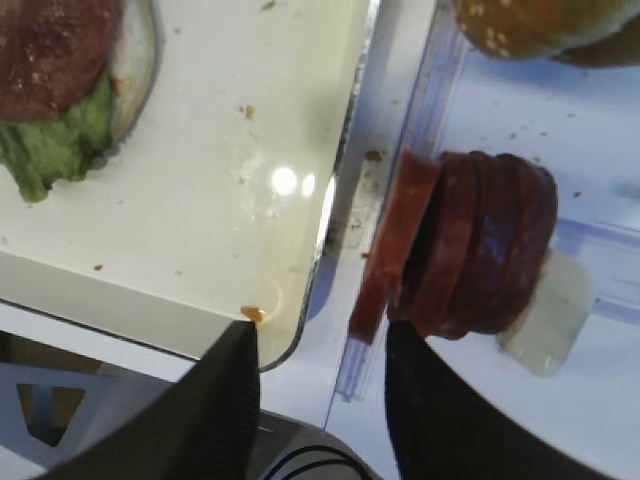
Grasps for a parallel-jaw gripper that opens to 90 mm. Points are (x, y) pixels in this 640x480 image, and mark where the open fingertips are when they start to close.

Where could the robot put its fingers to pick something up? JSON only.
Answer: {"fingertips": [[340, 219], [613, 293]]}

